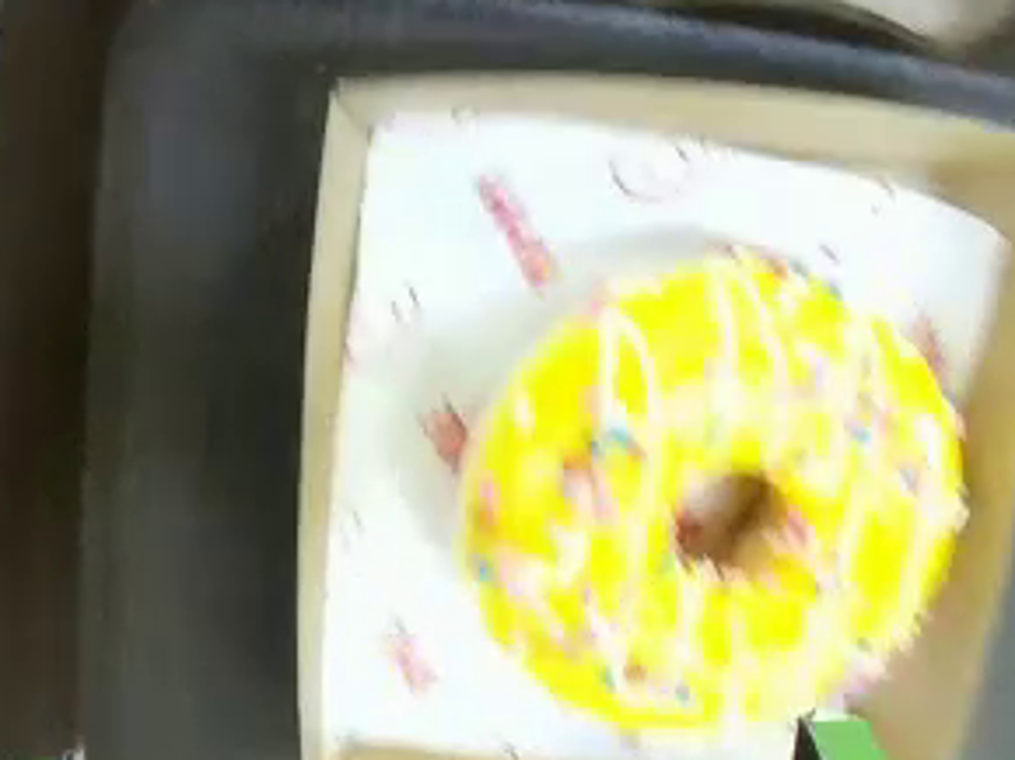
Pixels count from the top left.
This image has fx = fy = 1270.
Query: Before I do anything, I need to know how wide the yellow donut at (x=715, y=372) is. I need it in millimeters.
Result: The yellow donut at (x=715, y=372) is roughly 90 mm across.
